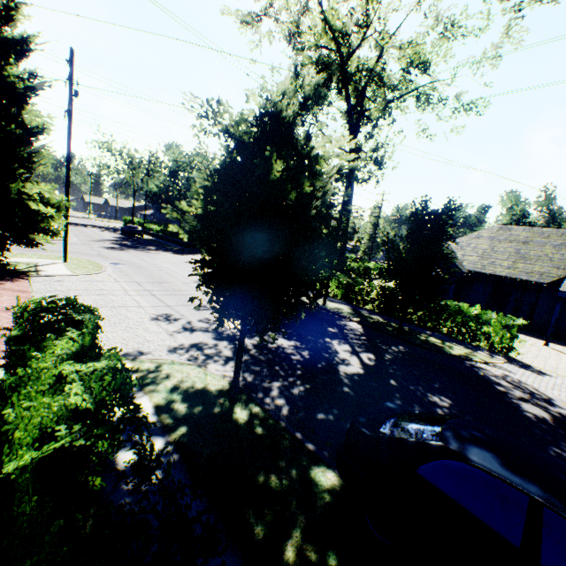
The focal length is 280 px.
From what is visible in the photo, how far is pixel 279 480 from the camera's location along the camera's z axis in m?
4.37

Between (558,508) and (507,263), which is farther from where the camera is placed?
(507,263)

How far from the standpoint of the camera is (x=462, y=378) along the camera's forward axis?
969 cm

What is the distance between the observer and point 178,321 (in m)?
10.6

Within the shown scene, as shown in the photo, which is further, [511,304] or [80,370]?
[511,304]

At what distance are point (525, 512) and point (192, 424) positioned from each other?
479 centimetres

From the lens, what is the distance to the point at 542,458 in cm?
347

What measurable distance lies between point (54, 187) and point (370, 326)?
17.6 meters

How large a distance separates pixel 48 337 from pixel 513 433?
9841 mm

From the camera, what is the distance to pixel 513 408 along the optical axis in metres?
8.12

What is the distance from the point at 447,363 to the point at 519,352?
6282 millimetres

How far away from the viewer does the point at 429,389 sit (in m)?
8.43

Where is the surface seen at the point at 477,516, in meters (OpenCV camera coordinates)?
(2.07, 2.48, 3.01)

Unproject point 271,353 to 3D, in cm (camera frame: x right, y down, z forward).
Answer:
(-39, 227, 916)

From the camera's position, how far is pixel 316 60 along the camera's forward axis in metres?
18.6

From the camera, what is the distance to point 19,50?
40.0ft

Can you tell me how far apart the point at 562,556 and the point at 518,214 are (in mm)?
87212

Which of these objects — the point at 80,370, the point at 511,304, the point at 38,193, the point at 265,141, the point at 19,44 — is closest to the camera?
the point at 80,370

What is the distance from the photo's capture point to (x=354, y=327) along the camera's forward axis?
540 inches

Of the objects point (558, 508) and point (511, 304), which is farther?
point (511, 304)

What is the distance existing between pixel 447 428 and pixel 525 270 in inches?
902

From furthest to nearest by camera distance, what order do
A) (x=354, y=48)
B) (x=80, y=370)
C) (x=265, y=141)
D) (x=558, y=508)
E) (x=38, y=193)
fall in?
(x=354, y=48) → (x=38, y=193) → (x=265, y=141) → (x=80, y=370) → (x=558, y=508)

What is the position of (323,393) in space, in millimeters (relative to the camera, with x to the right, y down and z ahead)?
(1041, 2848, 7320)
